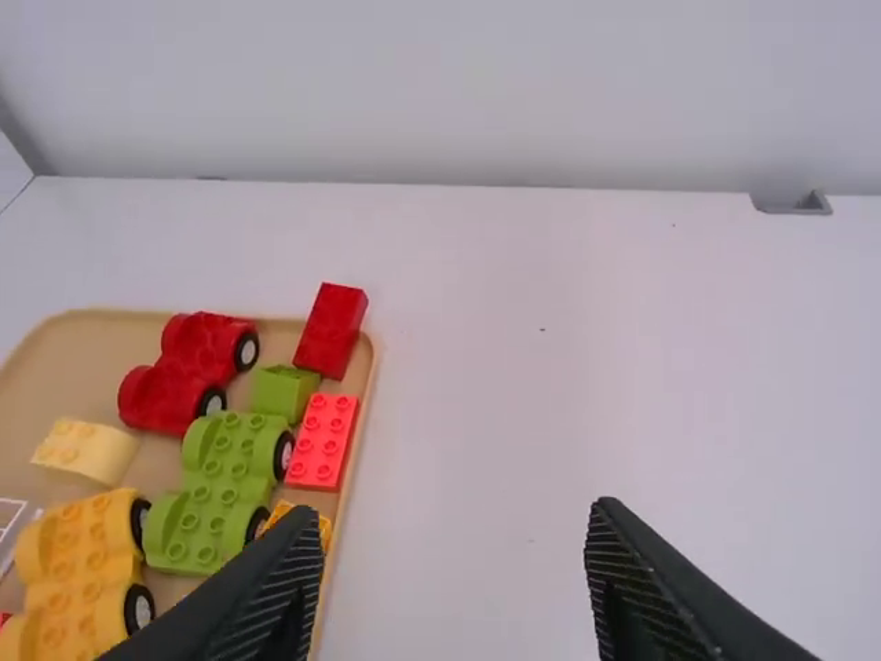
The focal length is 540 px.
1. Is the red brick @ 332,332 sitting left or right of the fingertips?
left
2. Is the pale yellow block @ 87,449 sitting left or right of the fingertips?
left
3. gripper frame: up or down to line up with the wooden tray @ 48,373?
down
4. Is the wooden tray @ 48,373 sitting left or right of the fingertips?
left
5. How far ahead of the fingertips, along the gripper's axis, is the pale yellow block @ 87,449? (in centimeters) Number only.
18.9
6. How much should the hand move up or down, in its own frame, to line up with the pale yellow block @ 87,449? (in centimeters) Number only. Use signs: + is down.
13.1
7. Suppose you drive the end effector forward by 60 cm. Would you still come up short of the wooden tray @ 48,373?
no
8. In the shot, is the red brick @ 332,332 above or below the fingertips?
above
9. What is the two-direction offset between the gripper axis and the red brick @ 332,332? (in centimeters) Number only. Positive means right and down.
(-8.1, 8.5)
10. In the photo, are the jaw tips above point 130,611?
yes
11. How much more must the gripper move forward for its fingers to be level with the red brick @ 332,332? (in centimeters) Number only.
25.7
